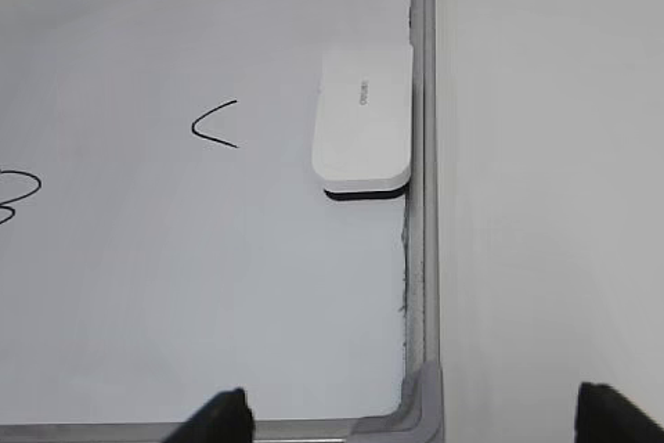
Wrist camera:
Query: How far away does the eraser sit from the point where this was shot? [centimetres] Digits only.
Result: 42.3
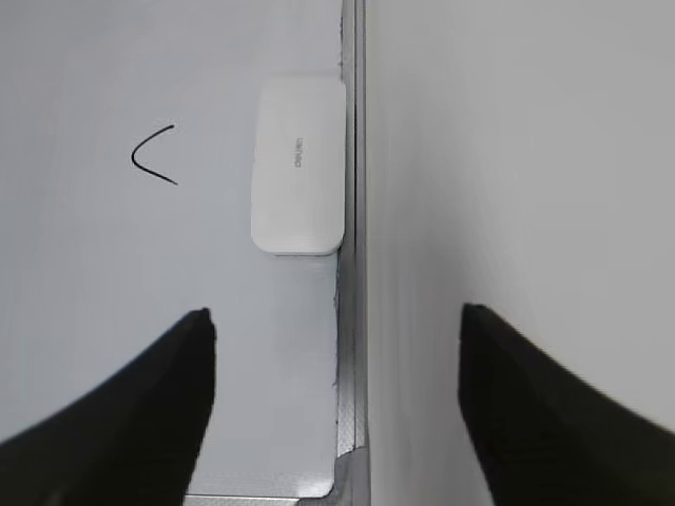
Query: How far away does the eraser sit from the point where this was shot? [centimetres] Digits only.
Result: 35.2
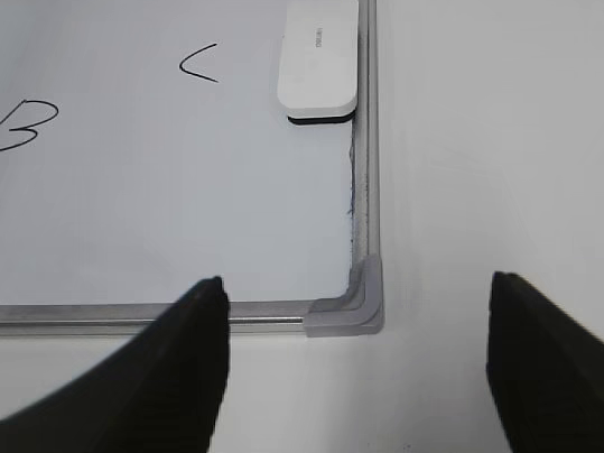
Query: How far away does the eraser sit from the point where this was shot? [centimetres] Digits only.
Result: 42.1
